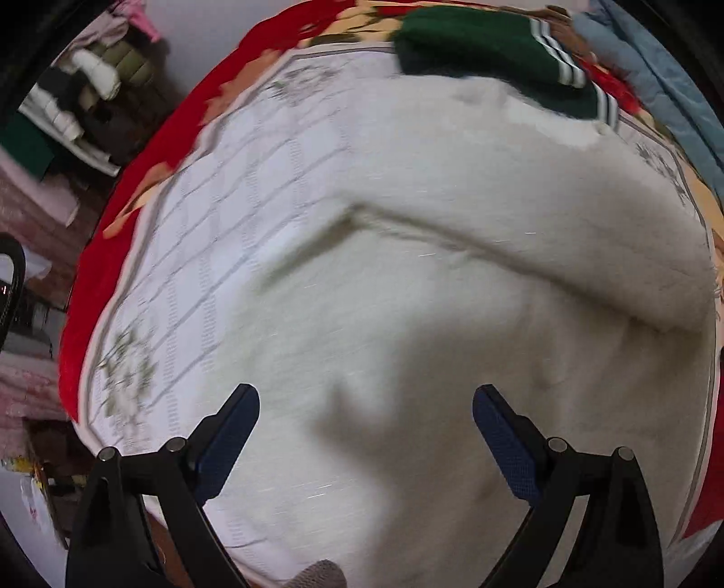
> Where in the image do you see a bed, and how far from the camera (in cm)?
(218, 190), 27.6 cm
